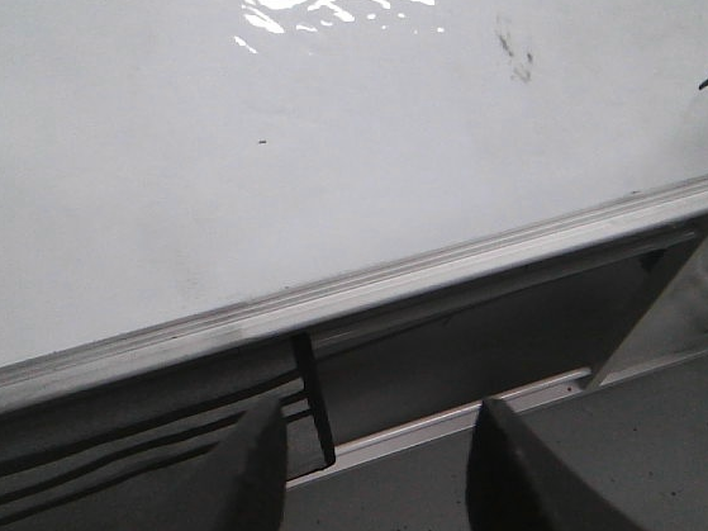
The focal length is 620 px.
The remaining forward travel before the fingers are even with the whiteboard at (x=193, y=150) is fifteen centimetres.
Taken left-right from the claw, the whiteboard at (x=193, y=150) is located seven centimetres left.
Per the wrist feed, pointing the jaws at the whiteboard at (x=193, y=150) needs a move up.
